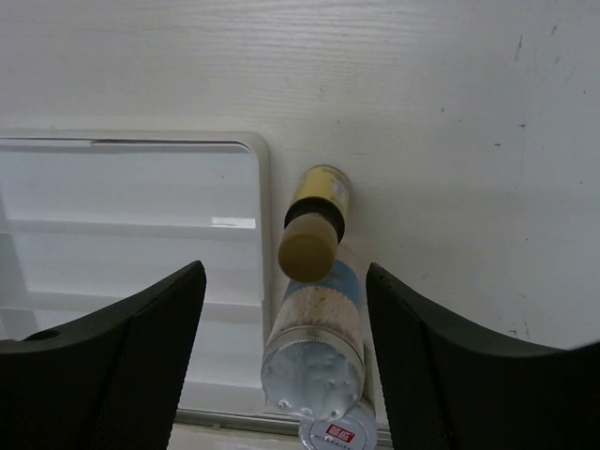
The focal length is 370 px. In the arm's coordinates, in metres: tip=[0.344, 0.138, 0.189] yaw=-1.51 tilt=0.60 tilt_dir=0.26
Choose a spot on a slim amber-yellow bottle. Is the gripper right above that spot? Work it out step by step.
Slim amber-yellow bottle: at (317, 213)
Going straight down, the gripper lands at: (294, 249)
Offset right in the image ≈ 0.008 m
Offset up in the image ≈ 0.012 m
Image right, in the arm's axes = (cos(yaw), sin(yaw)) = (cos(-1.51), sin(-1.51)) = (0.061, -0.998)
Image up, in the arm's axes = (-sin(yaw), cos(yaw)) = (0.998, 0.061)
Move = offset right × image right + offset up × image up = 0.008 × (0.061, -0.998) + 0.012 × (0.998, 0.061) = (0.012, -0.007) m
Target = tip + move = (0.344, 0.138) + (0.012, -0.007) = (0.356, 0.131) m
Length of the move = √(0.012² + (-0.007)²) = 0.014 m
Lined up (within 0.02 m)? 0.014 < 0.02, so yes
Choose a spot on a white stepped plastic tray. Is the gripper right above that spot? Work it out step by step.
White stepped plastic tray: at (103, 216)
Going straight down, the gripper lands at: (294, 249)
Offset right in the image ≈ -0.205 m
Offset up in the image ≈ -0.030 m, after correcting for the viewing angle (in raw pixels, the point is above the landing spot)
Image right, in the arm's axes = (cos(yaw), sin(yaw)) = (cos(-1.51), sin(-1.51)) = (0.061, -0.998)
Image up, in the arm's axes = (-sin(yaw), cos(yaw)) = (0.998, 0.061)
Move = offset right × image right + offset up × image up = -0.205 × (0.061, -0.998) + (-0.030) × (0.998, 0.061) = (-0.042, 0.203) m
Target = tip + move = (0.344, 0.138) + (-0.042, 0.203) = (0.302, 0.341) m
Length of the move = √((-0.042)² + 0.203²) = 0.207 m
Lined up (within 0.02 m)? 0.207 ≥ 0.02, so no
